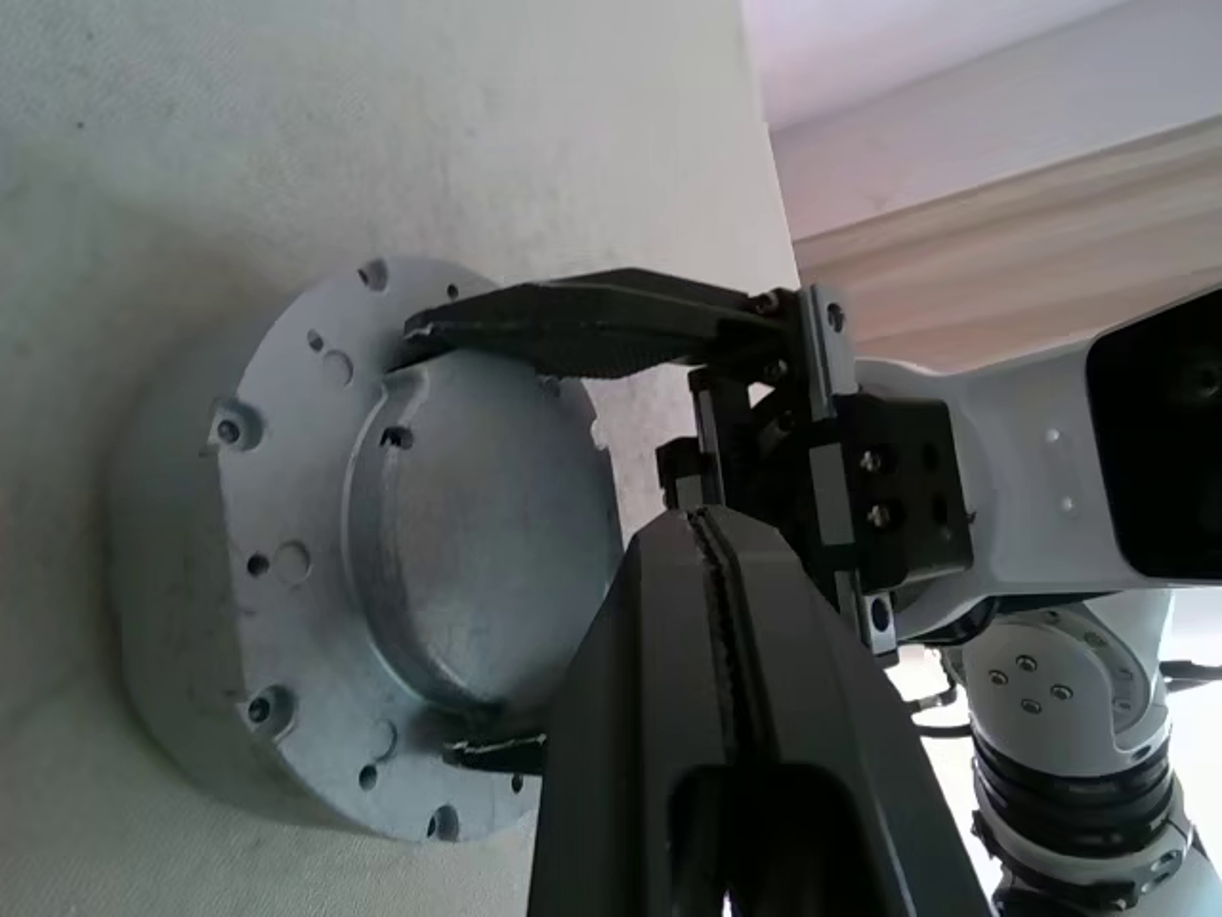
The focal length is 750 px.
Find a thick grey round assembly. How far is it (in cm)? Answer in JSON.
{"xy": [367, 554], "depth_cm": 11.1}
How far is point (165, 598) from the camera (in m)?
0.103
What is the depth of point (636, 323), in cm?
13.5
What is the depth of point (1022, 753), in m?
0.247
